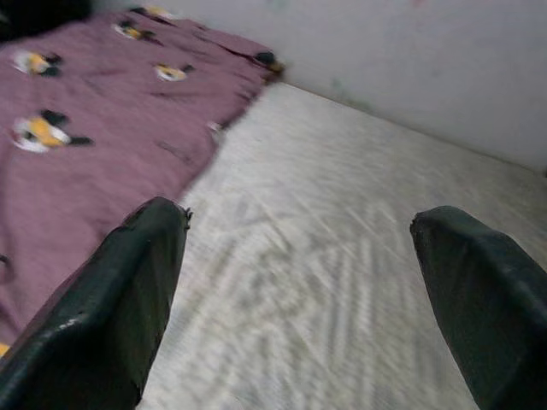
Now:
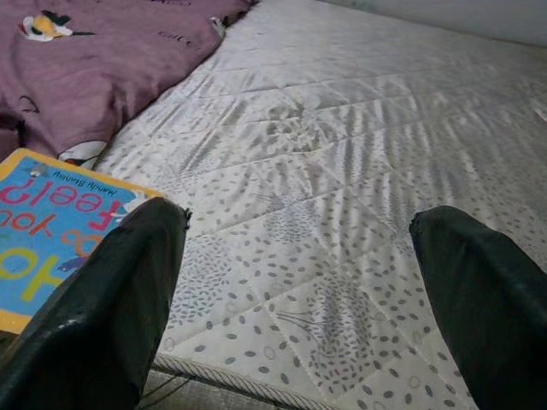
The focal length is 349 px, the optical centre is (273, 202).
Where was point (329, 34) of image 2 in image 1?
[325, 142]
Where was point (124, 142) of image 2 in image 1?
hidden
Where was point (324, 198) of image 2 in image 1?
[306, 393]
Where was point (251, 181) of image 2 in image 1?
[232, 366]
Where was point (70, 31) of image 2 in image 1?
[67, 137]
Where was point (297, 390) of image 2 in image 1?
out of view
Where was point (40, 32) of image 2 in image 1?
[36, 140]
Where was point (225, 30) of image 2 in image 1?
[223, 134]
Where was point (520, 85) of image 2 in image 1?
[499, 218]
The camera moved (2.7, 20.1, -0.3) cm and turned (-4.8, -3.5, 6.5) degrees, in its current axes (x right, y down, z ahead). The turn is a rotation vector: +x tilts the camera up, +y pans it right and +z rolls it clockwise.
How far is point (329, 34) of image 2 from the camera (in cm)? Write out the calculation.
Same point in image 1: (325, 142)
Lens distortion: small
With the camera's turn undone = (325, 142) rotated by (4.8, 3.5, -6.5) degrees = (339, 104)
Shift in y = 104 - 34 = 70 px
Pixels from centre = 104 - 202 = -98 px
Depth = (focal length * move down - pixels from centre * move ahead) / shift = (349 * 20.1 - (-98) * (-0.3)) / 70 = (7014.9 - 29.4) / 70 = 6985.5 / 70 = 99.8 cm
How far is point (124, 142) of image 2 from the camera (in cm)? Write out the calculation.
Same point in image 1: hidden, so can't triangulate
Estimated depth ~ 48.3 cm
